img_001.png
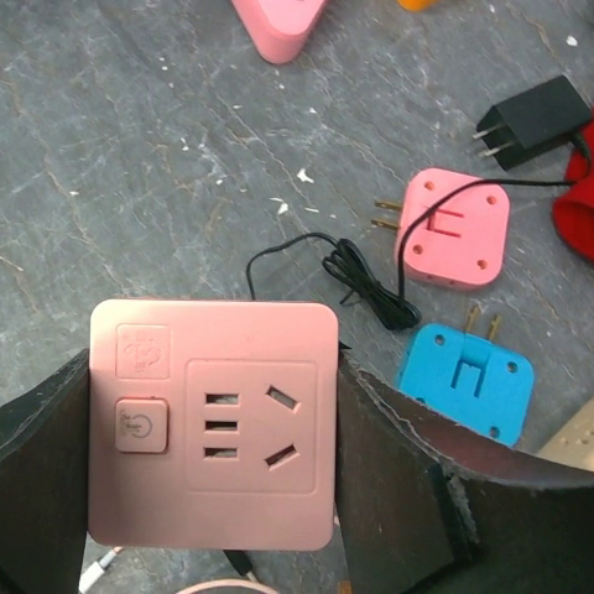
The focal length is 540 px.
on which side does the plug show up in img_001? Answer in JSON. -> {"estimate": "right"}
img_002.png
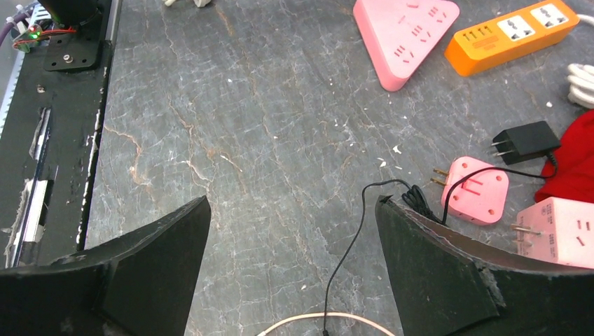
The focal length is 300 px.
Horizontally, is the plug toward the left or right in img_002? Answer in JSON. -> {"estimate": "right"}
